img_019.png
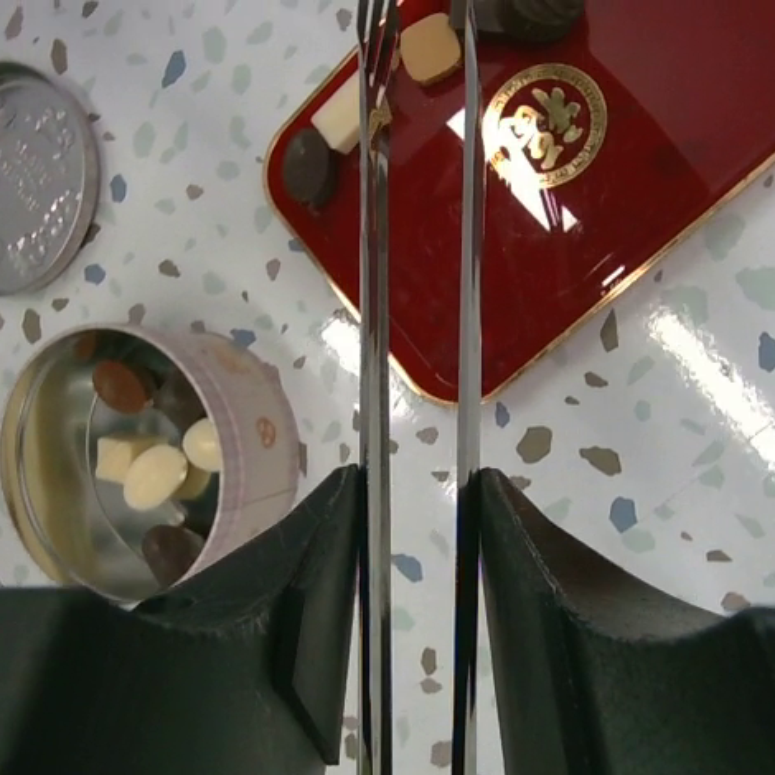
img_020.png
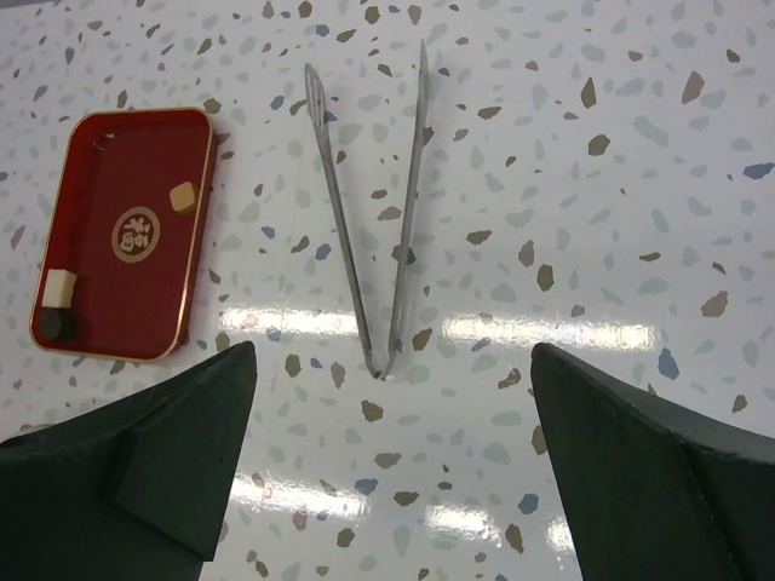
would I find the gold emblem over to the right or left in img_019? Right
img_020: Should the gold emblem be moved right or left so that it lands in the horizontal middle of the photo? Right
